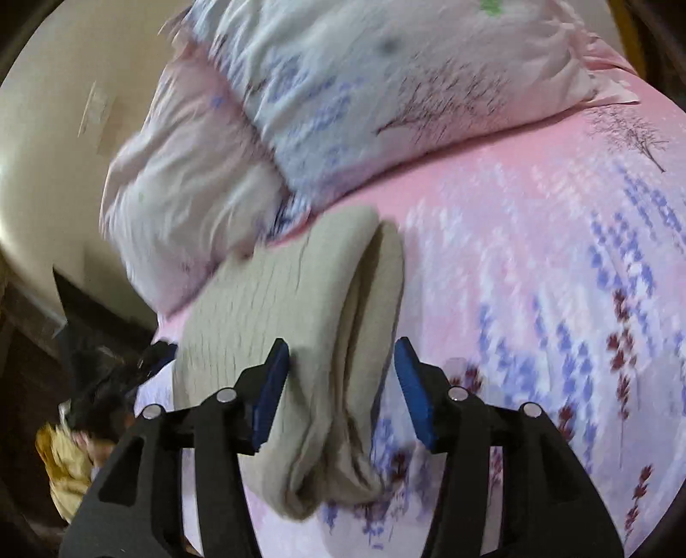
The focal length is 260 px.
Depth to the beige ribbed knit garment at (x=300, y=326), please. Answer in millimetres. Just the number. 147
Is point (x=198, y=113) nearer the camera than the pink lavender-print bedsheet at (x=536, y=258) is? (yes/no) No.
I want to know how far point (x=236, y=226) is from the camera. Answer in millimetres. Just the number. 346
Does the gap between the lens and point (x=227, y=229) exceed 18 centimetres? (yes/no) Yes.
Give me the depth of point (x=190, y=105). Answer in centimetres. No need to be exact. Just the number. 25
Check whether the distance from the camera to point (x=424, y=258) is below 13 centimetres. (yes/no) No.
